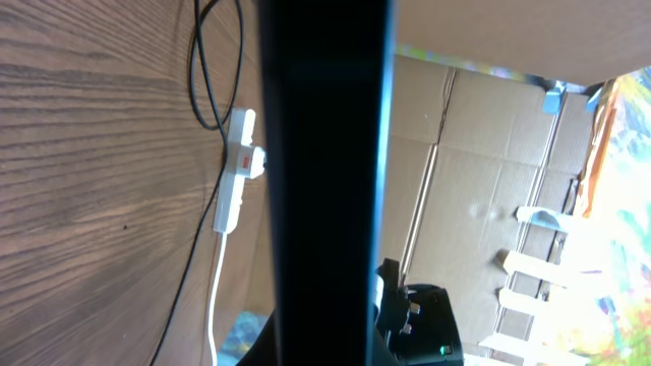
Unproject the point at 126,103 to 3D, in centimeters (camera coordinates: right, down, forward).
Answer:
(-16.1, -6.5, 26.4)

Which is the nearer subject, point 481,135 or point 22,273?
point 22,273

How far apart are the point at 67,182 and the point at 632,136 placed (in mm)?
1208

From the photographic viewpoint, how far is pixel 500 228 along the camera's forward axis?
3.075 ft

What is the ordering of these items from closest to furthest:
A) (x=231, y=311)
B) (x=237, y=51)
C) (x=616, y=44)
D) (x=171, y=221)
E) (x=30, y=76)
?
(x=30, y=76) → (x=171, y=221) → (x=237, y=51) → (x=616, y=44) → (x=231, y=311)

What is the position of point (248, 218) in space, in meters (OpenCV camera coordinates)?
(-0.182, 0.080, 0.773)

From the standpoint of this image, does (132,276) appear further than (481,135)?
No

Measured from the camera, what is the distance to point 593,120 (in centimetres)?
88.3

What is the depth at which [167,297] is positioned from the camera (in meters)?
0.417

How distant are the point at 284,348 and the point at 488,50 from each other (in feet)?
2.792

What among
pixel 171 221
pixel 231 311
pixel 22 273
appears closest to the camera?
pixel 22 273

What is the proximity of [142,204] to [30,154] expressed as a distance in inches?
5.29

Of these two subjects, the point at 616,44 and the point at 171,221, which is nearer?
the point at 171,221

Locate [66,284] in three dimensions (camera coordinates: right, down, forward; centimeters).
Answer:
(-18.9, 7.3, 23.8)

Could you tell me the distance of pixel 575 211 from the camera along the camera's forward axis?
91.7cm

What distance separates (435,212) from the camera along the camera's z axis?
0.942 metres

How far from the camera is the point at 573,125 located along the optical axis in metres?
0.888

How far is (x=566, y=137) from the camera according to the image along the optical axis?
89.3cm

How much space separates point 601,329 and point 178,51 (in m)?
1.275

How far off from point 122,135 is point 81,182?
0.052 metres

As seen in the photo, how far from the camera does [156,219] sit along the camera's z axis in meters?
0.347

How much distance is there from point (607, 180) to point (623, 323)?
42.9cm

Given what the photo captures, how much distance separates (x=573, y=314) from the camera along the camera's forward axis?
37.76 inches
